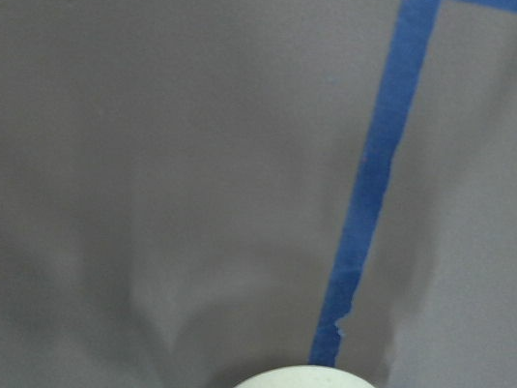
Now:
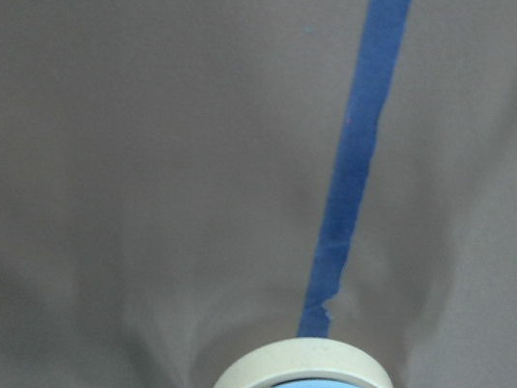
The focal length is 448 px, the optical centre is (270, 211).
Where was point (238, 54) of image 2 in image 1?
[269, 97]
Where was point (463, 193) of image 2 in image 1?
[469, 224]
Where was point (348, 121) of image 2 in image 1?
[366, 158]
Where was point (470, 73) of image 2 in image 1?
[479, 118]
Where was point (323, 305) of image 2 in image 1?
[335, 323]
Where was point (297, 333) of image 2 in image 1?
[310, 349]
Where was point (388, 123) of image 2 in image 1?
[403, 161]
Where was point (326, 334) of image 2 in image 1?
[337, 351]
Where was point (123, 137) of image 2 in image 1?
[160, 168]
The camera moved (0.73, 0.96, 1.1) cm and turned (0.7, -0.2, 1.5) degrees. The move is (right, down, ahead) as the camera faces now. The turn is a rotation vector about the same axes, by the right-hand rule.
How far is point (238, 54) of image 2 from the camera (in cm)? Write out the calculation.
Match in image 1: (269, 97)
Lens distortion: small
With the camera's turn undone = (269, 97) rotated by (-0.7, 0.2, -1.5) degrees = (268, 103)
Shift in y = 103 - 54 = 49 px
Pixels from centre = 103 - 211 = -108 px
Depth = (focal length × move down - pixels from centre × move ahead) / shift = (448 × 0.96 - (-108) × 1.1) / 49 = (430.08 - (-118.8)) / 49 = 548.88 / 49 = 11.2 cm
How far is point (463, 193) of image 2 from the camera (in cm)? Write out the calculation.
Match in image 1: (469, 224)
Lens distortion: small
With the camera's turn undone = (469, 224) rotated by (-0.7, 0.2, -1.5) degrees = (471, 224)
Shift in y = 224 - 193 = 31 px
Pixels from centre = 224 - 211 = 13 px
Depth = (focal length × move down - pixels from centre × move ahead) / shift = (448 × 0.96 - 13 × 1.1) / 31 = (430.08 - 14.3) / 31 = 415.78 / 31 = 13.4 cm
